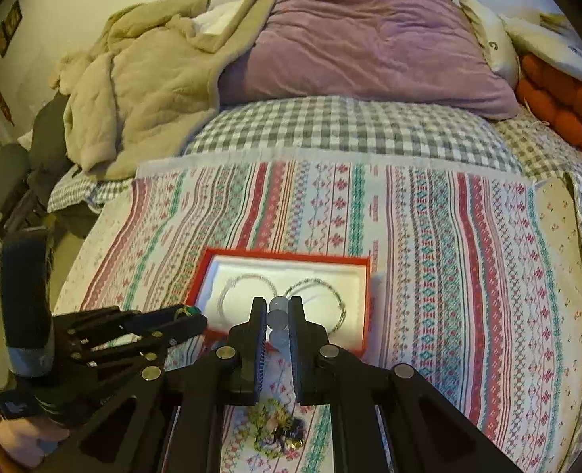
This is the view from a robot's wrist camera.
**Question:** The purple pillow @ (365, 41) is how far from pixel (475, 133)?
**Answer:** Looks like 34.3 cm.

**Question:** Out of pixel (478, 196) and the purple pillow @ (365, 41), which one is the farther away?
**Answer:** I'd go with the purple pillow @ (365, 41).

**Question:** What depth does the camera see pixel (454, 392) at?
**Answer:** It's roughly 18.2 cm from the lens.

